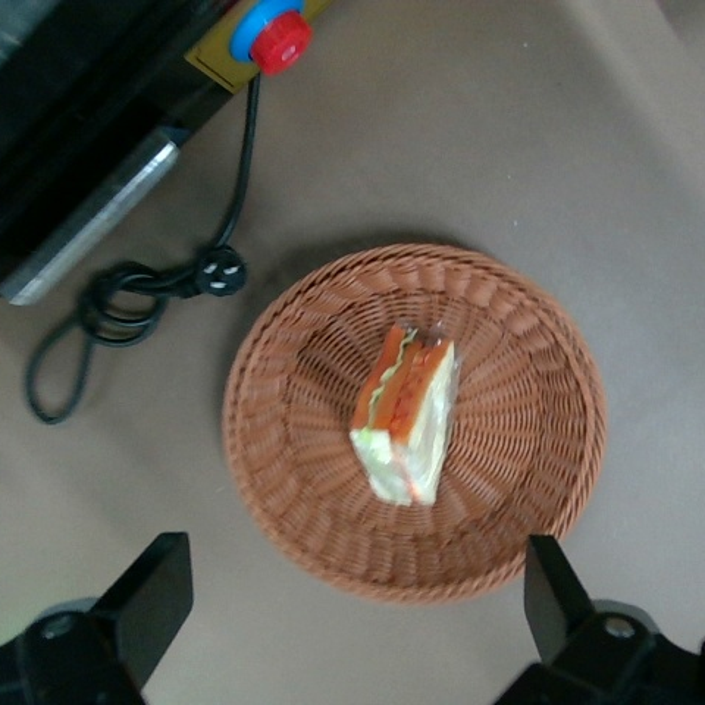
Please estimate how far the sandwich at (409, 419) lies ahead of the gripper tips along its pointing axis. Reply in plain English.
Looking down the gripper's axis, the fingertips are behind the sandwich at (409, 419) by 19.7 cm.
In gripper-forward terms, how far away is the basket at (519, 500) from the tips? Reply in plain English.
In the gripper's forward direction, the gap from the tips to the basket at (519, 500) measures 30.5 cm.
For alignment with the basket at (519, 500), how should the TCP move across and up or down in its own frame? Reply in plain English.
The sideways and vertical offset from the gripper's axis to the basket at (519, 500) is 11.1 cm to the right and 11.9 cm down.
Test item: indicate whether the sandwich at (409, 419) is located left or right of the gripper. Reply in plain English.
With respect to the fingers, the sandwich at (409, 419) is located on the right.
